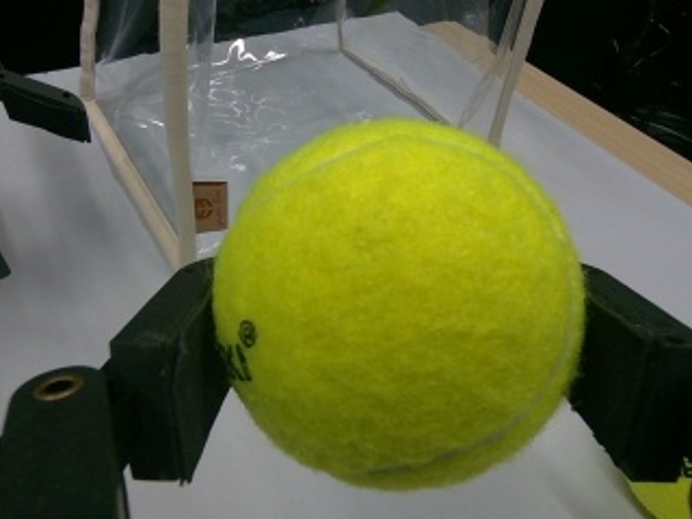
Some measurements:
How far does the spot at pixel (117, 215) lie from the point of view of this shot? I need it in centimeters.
It's roughly 29.4 cm from the lens.
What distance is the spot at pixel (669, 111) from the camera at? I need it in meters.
Approximately 1.699 m.
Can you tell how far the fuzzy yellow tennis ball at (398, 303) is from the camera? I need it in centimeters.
It's about 6.3 cm away.
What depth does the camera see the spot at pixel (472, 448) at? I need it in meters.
Around 0.068 m.
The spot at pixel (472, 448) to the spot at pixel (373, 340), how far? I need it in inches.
About 0.9 in apart.
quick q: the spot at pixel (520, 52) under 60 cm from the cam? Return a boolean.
True
